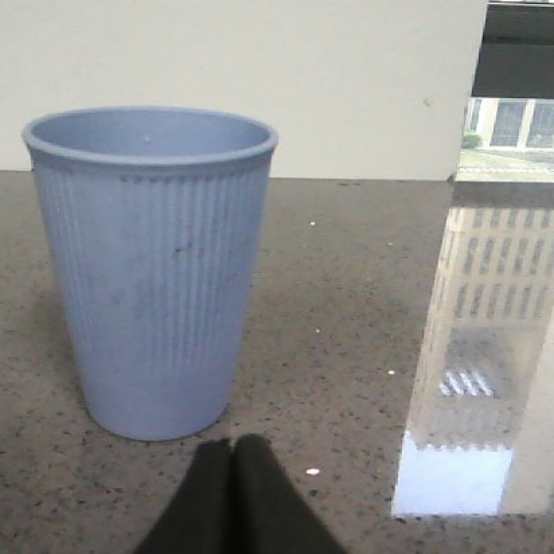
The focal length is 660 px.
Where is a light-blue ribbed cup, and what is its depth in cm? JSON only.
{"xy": [152, 191], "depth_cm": 18.6}
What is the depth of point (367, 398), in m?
0.272
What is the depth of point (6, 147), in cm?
55.2
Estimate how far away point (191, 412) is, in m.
0.236
